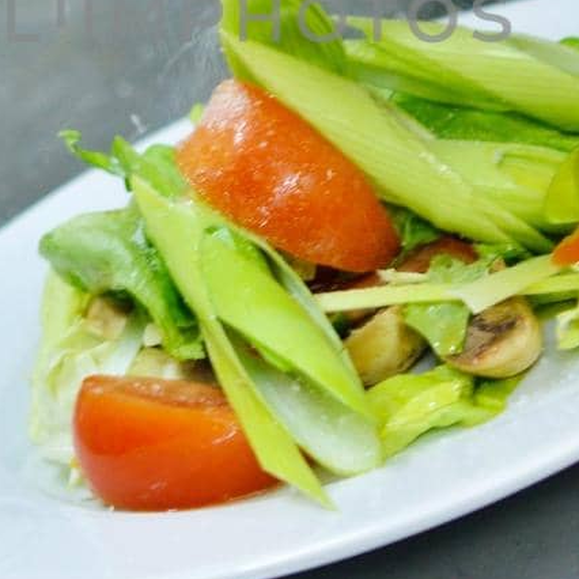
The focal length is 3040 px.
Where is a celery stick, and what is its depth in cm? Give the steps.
Position in the image: (224, 355)
Endpoints: (142, 181), (324, 507)
Size in the image = √((324 - 142)² + (507 - 181)²) = 373 px
Actual size ≈ 8.4 cm
Depth = focal length · actual size / size in the image = 3040 · 8.4 / 373 = 68.5 cm
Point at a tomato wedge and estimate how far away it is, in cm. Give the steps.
Position in the image: (286, 181)
Endpoints: (200, 118), (389, 260)
Size in the image = √((389 - 200)² + (260 - 118)²) = 236 px
Actual size ≈ 5.6 cm
Depth = focal length · actual size / size in the image = 3040 · 5.6 / 236 = 72.1 cm
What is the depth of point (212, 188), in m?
0.72
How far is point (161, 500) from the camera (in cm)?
68.4
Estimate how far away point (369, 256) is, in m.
0.73
